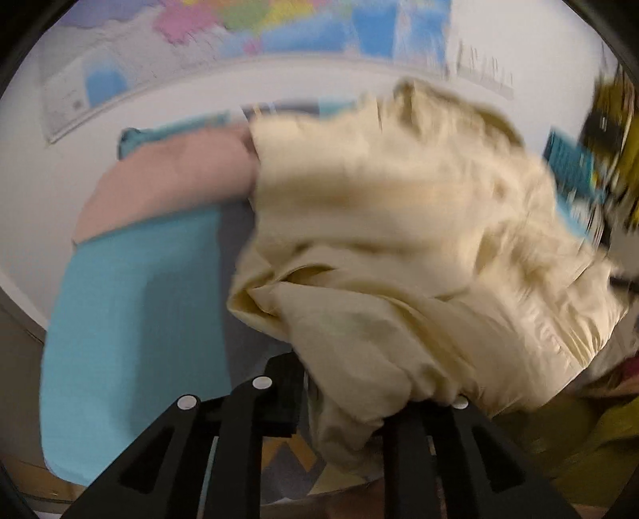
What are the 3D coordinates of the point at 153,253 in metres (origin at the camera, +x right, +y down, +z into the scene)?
(-0.185, -0.021, 0.229)

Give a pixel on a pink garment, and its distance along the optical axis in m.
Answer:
(167, 179), 0.239 m

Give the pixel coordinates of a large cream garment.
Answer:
(399, 239)

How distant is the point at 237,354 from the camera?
0.18 meters

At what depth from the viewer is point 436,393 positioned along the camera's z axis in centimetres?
6.5

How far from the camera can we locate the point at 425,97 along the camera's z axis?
0.39 meters

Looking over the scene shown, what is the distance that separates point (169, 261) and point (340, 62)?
1.575 ft

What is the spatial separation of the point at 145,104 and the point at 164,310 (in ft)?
1.38

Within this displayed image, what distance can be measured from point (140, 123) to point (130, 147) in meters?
0.06

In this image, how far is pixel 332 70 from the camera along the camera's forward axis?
14.74 inches

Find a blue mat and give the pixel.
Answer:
(131,303)

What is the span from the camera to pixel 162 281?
0.21 meters

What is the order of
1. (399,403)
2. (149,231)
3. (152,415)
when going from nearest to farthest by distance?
(399,403)
(152,415)
(149,231)

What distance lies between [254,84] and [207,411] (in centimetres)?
52.0

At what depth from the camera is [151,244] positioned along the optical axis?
23.4cm

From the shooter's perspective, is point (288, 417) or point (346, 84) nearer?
point (288, 417)

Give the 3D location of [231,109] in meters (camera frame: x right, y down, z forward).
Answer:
(-0.177, -0.329, 0.392)

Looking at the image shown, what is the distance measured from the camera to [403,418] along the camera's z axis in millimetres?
60

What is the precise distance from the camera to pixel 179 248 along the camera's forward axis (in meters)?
0.23

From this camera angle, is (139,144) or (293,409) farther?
(139,144)
